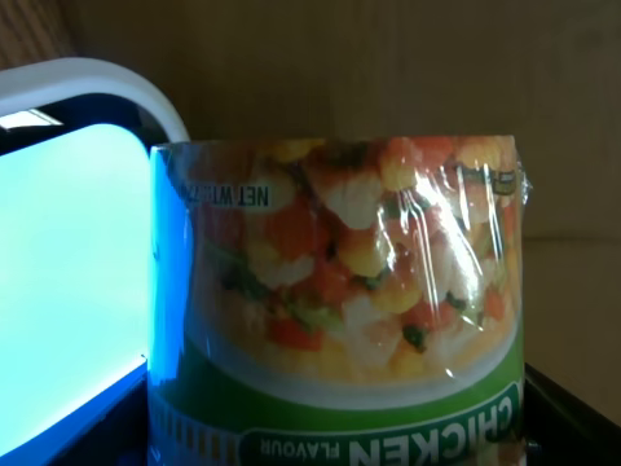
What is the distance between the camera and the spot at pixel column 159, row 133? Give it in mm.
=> Approximately 108 millimetres
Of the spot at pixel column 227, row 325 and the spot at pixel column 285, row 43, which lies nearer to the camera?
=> The spot at pixel column 227, row 325
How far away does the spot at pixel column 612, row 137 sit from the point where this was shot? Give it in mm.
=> Approximately 134 millimetres
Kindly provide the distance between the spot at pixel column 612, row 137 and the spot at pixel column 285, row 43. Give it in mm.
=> Approximately 123 millimetres
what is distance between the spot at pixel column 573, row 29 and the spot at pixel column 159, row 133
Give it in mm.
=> Approximately 128 millimetres
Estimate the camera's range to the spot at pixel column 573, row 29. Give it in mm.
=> Approximately 126 millimetres
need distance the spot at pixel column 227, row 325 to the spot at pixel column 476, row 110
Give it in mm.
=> Approximately 127 millimetres
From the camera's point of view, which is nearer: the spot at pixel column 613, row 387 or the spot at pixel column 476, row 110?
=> The spot at pixel column 476, row 110
